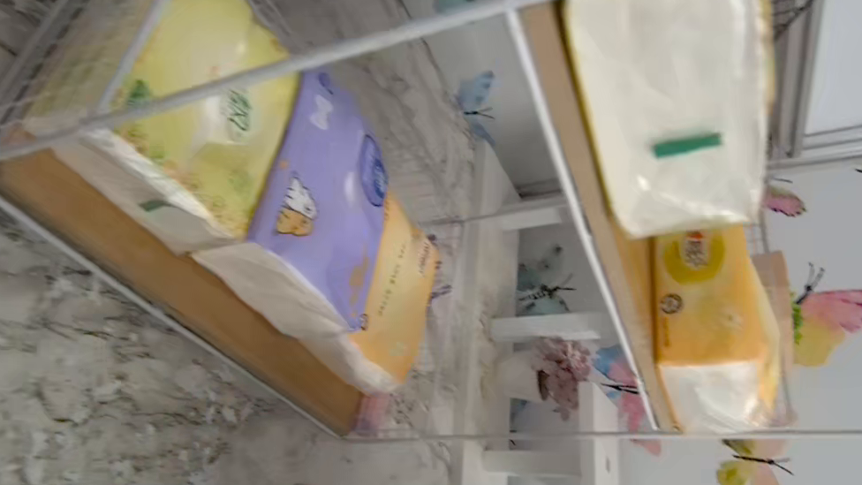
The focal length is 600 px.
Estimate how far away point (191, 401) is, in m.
0.346
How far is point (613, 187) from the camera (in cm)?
20.3
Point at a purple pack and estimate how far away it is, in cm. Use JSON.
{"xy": [301, 264], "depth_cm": 33.1}
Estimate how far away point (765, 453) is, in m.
0.714
